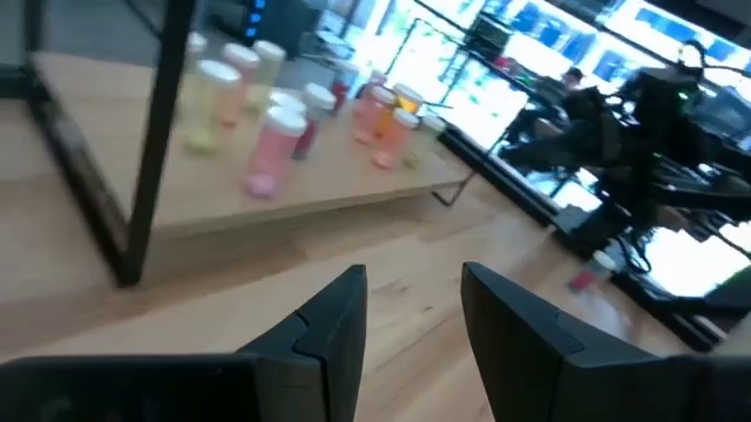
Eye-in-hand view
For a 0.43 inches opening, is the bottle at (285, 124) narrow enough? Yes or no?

no

